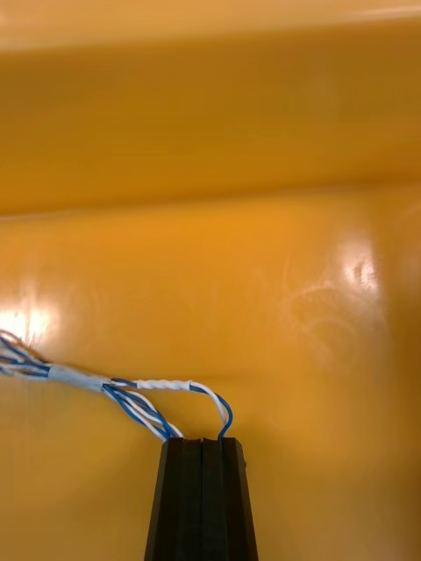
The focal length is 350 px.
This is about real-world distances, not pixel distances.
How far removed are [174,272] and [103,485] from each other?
0.073 metres

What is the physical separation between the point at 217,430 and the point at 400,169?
10.6 cm

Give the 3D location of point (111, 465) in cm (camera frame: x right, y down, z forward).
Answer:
(-3.0, 6.0, 11.2)

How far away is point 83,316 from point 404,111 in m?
0.112

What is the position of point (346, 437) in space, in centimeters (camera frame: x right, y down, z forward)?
(4.7, 5.2, 11.3)

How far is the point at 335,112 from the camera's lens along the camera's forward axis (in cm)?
8.4

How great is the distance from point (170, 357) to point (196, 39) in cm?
9.0

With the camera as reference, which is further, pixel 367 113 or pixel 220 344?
pixel 220 344

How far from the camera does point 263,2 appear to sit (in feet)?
0.200

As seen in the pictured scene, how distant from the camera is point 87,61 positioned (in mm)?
64

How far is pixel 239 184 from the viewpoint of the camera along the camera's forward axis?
4.58 inches

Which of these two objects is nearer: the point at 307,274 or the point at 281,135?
the point at 281,135

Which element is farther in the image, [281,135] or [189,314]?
[189,314]

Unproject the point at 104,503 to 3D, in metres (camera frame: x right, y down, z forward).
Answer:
(-0.032, 0.072, 0.110)

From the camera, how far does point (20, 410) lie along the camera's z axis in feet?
0.376

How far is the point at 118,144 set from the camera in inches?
3.50

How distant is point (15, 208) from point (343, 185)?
0.115 metres

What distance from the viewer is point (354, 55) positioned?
0.068 meters

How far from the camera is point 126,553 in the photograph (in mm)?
108

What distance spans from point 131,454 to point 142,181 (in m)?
0.088

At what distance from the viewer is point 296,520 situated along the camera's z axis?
110 millimetres
